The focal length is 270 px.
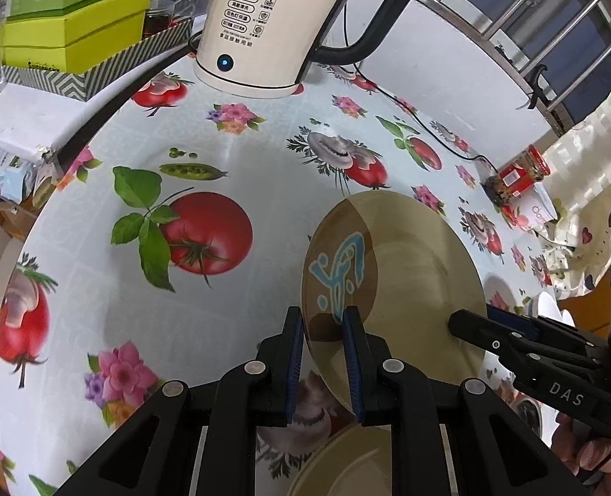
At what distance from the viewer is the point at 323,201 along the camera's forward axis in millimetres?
238

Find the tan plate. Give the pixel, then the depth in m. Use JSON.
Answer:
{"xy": [410, 268], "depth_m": 0.164}

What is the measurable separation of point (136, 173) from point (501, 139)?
794 mm

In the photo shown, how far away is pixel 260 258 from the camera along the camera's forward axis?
19.1 centimetres

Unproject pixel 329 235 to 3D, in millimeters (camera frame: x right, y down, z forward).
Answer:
(12, -6, 141)

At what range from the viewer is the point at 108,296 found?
0.136m

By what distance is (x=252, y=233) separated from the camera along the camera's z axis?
0.646 feet

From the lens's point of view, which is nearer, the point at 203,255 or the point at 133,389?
the point at 133,389

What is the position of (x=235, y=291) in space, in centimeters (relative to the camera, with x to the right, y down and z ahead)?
(-4.7, 2.9, 17.3)

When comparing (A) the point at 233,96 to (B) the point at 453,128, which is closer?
(A) the point at 233,96

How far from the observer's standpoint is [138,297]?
0.145 meters

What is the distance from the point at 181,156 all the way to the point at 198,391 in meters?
0.191

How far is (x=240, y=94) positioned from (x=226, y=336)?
25.3cm

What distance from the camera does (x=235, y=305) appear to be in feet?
0.553

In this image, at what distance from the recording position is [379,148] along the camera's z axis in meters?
0.321

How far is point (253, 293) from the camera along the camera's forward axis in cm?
17.7

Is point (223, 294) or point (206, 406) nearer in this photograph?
point (206, 406)

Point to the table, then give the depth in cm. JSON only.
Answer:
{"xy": [256, 158], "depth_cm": 23.1}

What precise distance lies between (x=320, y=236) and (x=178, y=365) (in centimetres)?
11.4
